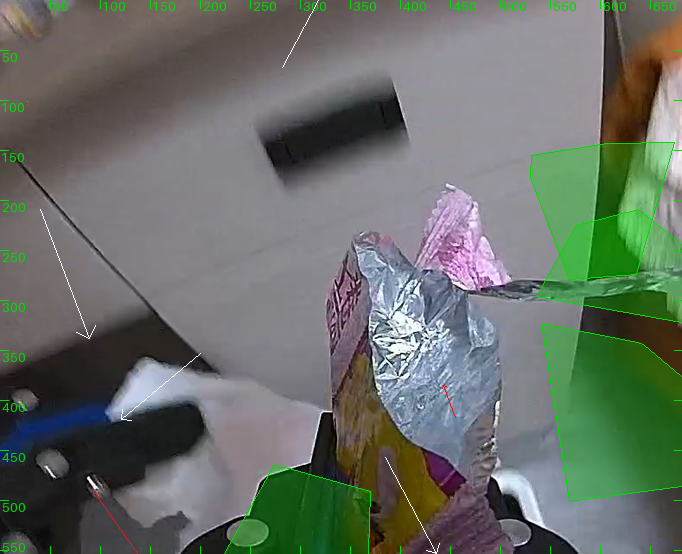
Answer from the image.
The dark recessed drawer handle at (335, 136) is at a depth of 25 cm.
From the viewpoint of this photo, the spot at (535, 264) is 35 cm away.
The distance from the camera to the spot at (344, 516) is 9 cm.
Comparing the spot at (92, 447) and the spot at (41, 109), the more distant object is the spot at (41, 109).
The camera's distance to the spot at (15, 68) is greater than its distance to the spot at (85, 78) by 4 cm.
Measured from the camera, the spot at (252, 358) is 37 cm away.
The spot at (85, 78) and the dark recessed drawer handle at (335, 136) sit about 12 cm from each other.
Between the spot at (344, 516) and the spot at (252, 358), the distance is 29 cm.
